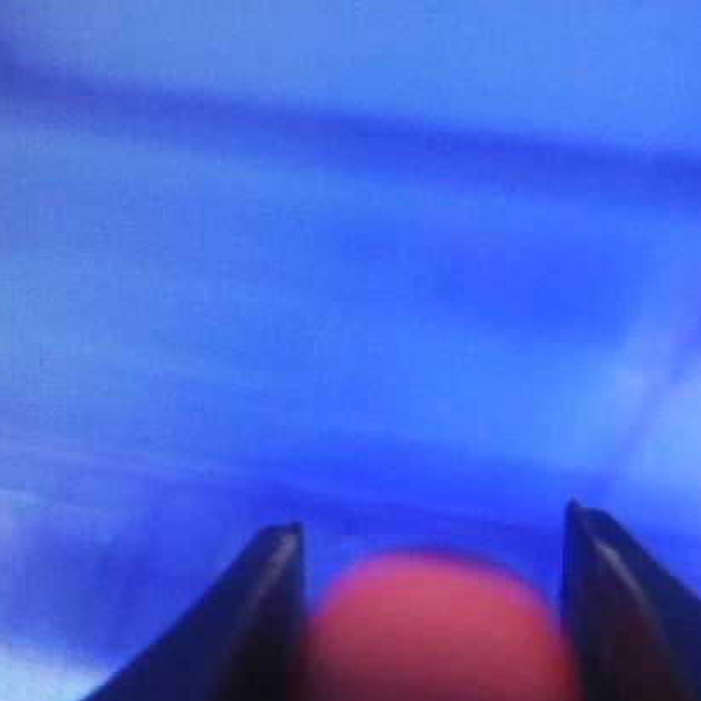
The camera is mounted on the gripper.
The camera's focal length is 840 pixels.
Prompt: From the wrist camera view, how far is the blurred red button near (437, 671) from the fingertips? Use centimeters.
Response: It measures 2.1 cm.

